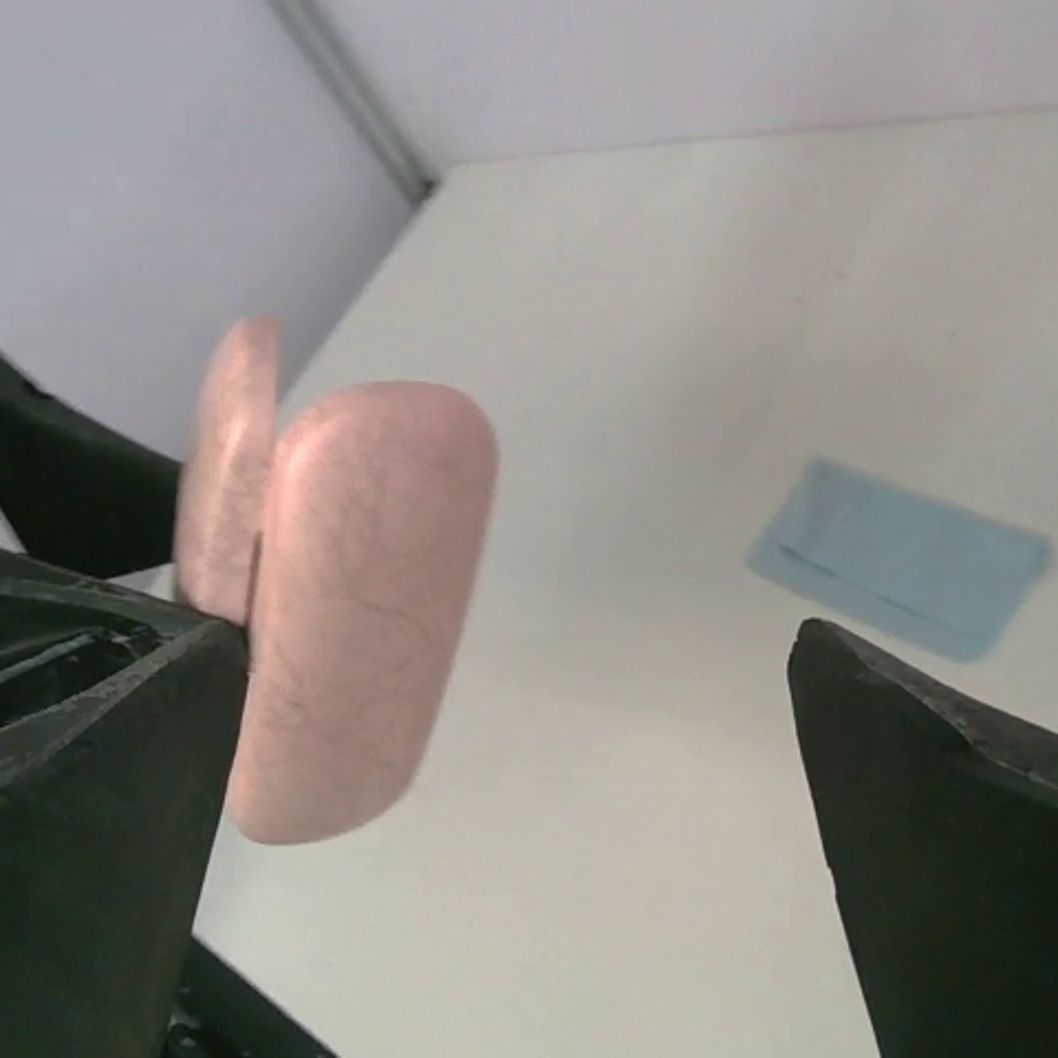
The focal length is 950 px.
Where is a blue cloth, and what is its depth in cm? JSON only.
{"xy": [926, 571], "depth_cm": 47.3}
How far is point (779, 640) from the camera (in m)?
0.491
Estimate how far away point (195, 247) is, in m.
0.844
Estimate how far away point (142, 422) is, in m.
0.834
